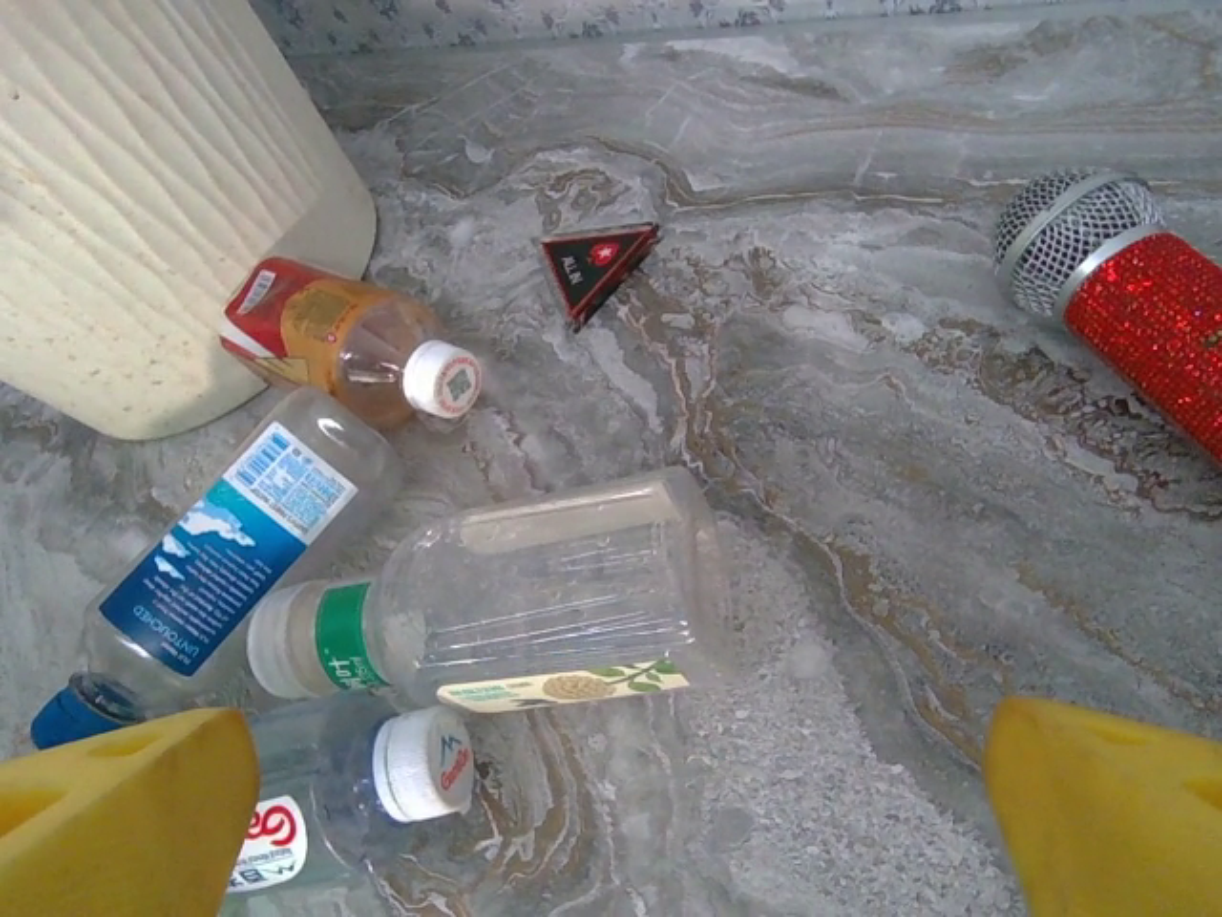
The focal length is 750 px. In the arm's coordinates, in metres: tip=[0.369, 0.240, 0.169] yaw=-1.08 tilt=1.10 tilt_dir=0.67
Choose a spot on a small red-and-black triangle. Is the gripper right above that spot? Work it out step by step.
Small red-and-black triangle: at (592, 262)
Going straight down, the gripper lands at: (797, 877)
Offset right in the picture ≈ -0.052 m
Offset up in the picture ≈ 0.258 m
Picture right, in the arm's axes = (cos(yaw), sin(yaw)) = (cos(-1.08), sin(-1.08)) = (0.471, -0.882)
Picture up, in the arm's axes = (-sin(yaw), cos(yaw)) = (0.882, 0.471)
Move = offset right × picture right + offset up × picture up = -0.052 × (0.471, -0.882) + 0.258 × (0.882, 0.471) = (0.203, 0.167) m
New position = tip + move = (0.369, 0.240) + (0.203, 0.167) = (0.572, 0.407) m
Distance to move = √(0.203² + 0.167²) = 0.263 m
Lined up (within 0.02 m)? 0.263 ≥ 0.02, so no
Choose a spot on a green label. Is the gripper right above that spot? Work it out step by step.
Green label: at (337, 625)
Going straight down, the gripper lands at: (797, 877)
Offset right in the picture ≈ -0.130 m
Offset up in the picture ≈ 0.074 m
Picture right, in the arm's axes = (cos(yaw), sin(yaw)) = (cos(-1.08), sin(-1.08)) = (0.471, -0.882)
Picture up, in the arm's axes = (-sin(yaw), cos(yaw)) = (0.882, 0.471)
Move = offset right × picture right + offset up × picture up = -0.130 × (0.471, -0.882) + 0.074 × (0.882, 0.471) = (0.004, 0.150) m
New position = tip + move = (0.369, 0.240) + (0.004, 0.150) = (0.373, 0.390) m
Distance to move = √(0.004² + 0.150²) = 0.150 m
Lined up (within 0.02 m)? 0.150 ≥ 0.02, so no
